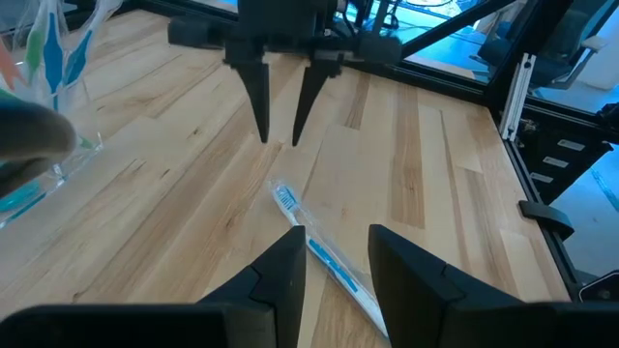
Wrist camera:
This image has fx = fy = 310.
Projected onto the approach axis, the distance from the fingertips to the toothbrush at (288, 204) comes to 0.184 meters.
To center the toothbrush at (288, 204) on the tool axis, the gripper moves 0.033 meters left and 0.075 meters down.
